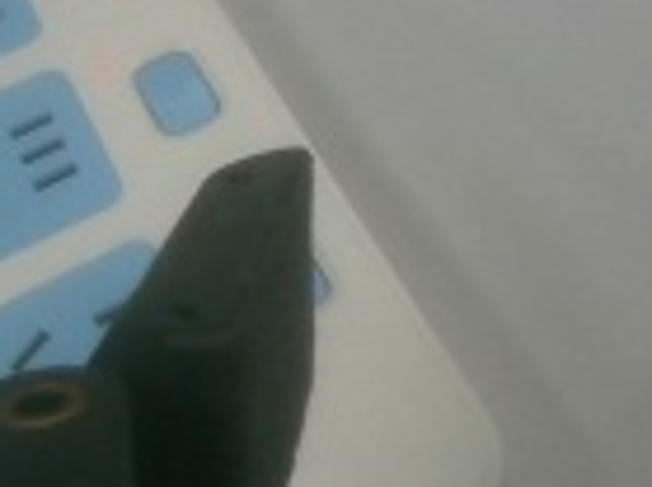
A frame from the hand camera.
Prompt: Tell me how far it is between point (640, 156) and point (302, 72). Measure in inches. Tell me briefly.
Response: The vector from point (640, 156) to point (302, 72) has a length of 2.9 inches.

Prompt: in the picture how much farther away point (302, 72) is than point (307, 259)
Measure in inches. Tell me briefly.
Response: The extra depth of point (302, 72) over point (307, 259) is 4.9 inches.

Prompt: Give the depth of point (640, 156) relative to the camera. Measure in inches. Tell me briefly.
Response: Seen from the camera, point (640, 156) lies at a depth of 8.0 inches.

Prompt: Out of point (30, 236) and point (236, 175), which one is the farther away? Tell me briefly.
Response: Given point (30, 236) and point (236, 175), the farther one from the lens is point (30, 236).

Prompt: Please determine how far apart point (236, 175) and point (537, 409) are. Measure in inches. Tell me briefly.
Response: The actual distance between point (236, 175) and point (537, 409) is close to 4.0 inches.

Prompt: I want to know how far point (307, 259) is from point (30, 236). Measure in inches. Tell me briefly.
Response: In the real scene, point (307, 259) and point (30, 236) are separated by 3.5 inches, point to point.

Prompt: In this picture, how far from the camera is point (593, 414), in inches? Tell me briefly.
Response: Relative to the camera, point (593, 414) sits at a depth of 7.1 inches.

